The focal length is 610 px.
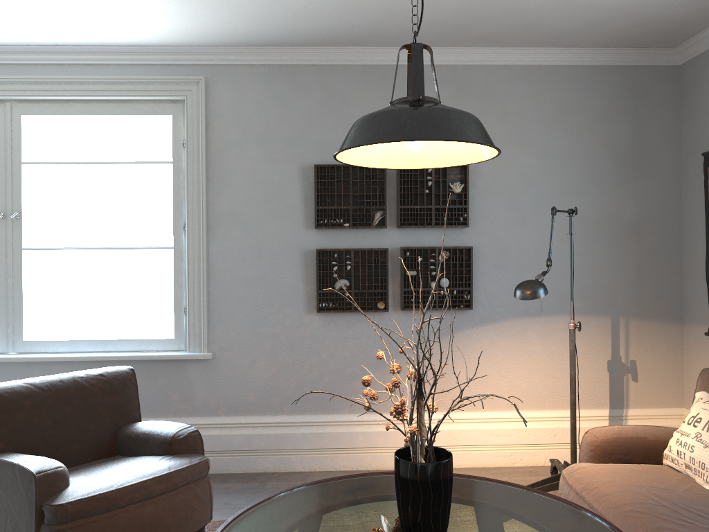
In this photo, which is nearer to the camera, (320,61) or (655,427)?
(655,427)

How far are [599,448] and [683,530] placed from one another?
0.78 meters

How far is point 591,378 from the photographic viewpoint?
13.4ft

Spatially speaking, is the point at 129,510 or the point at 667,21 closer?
the point at 129,510

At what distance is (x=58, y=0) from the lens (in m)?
3.22

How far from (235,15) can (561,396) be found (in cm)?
312

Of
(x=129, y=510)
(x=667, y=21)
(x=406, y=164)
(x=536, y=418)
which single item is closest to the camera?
(x=406, y=164)

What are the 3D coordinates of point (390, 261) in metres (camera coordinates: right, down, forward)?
(0.23, 0.00, 4.04)

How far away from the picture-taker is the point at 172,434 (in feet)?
9.61

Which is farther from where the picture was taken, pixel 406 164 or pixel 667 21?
pixel 667 21

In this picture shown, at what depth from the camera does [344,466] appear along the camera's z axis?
13.1 feet

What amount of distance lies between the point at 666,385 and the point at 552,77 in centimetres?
220

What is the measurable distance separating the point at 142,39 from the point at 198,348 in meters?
1.96

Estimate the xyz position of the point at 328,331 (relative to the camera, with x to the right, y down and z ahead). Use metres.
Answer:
(-0.17, 0.46, 4.03)

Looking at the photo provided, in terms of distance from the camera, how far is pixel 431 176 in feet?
13.1

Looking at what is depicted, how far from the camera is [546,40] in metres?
3.88

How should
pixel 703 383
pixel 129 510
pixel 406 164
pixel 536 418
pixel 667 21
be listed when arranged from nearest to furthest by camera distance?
1. pixel 406 164
2. pixel 129 510
3. pixel 703 383
4. pixel 667 21
5. pixel 536 418

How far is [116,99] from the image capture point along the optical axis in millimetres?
4007

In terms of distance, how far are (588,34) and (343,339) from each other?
245 cm

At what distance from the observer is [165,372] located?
398cm

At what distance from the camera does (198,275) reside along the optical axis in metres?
3.97

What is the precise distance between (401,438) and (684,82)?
301 centimetres

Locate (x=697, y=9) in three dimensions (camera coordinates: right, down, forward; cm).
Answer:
(191, -141, 342)
